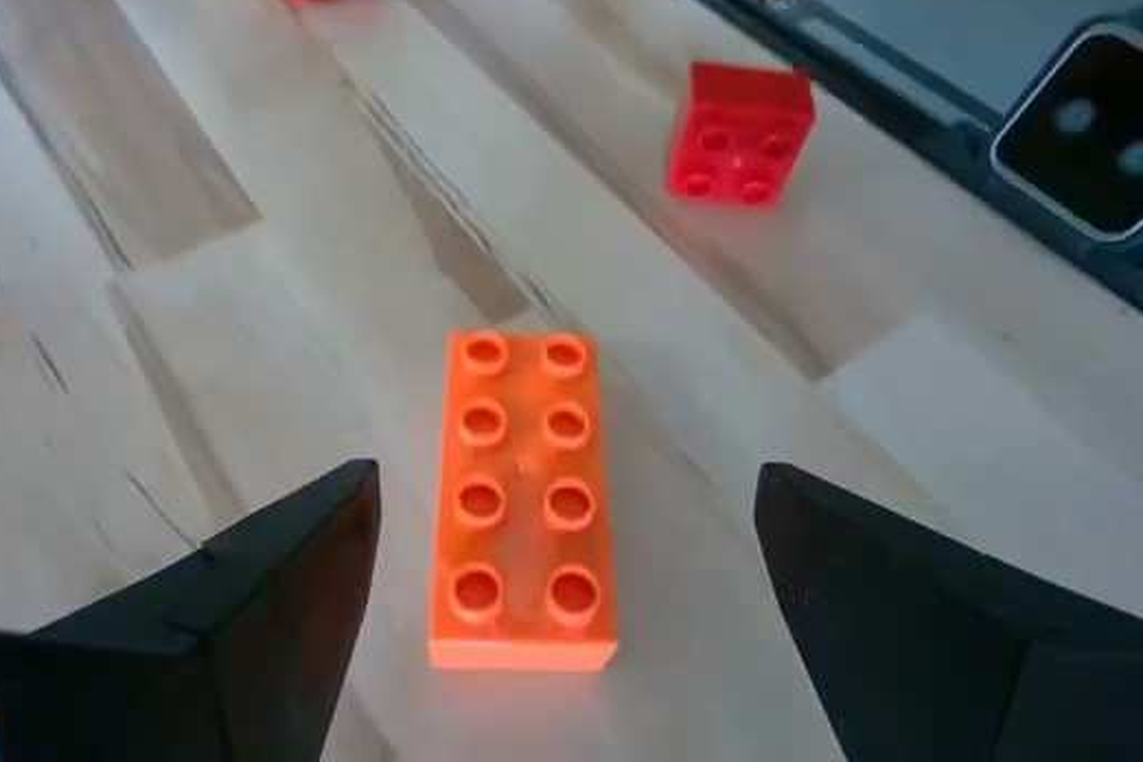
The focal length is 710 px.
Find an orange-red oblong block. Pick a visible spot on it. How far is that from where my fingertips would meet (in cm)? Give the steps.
Where the fingertips would meet: pixel (582, 499), depth ≈ 11.0 cm
Orange-red oblong block: pixel (522, 500), depth ≈ 12.7 cm
Forward = object depth − fingertip depth = 12.7 − 11.0 = 1.7 cm
Right of the fingertips ≈ -0.9 cm
Down from the fingertips ≈ 0.3 cm
Straight-line distance = √(forward² + right² + down²) = √(1.7² + (-0.9)² + 0.3²) = 1.9 cm
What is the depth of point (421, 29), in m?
0.247
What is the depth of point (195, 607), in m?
0.063
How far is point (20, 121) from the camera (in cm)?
21.1
